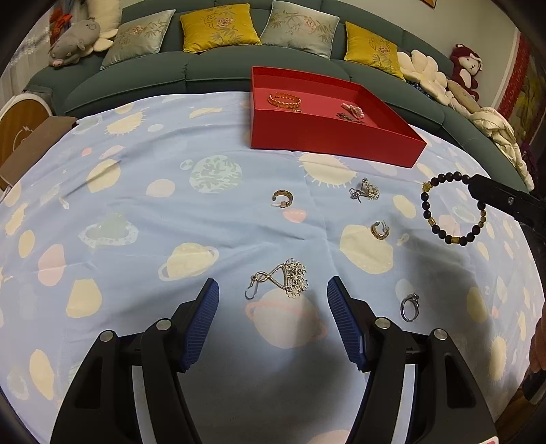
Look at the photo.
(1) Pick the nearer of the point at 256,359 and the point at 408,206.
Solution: point at 256,359
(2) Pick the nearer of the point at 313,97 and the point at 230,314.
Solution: point at 230,314
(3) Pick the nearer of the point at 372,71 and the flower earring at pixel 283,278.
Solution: flower earring at pixel 283,278
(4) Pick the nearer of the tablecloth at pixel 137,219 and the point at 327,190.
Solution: tablecloth at pixel 137,219
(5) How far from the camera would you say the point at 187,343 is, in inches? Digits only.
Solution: 2.7
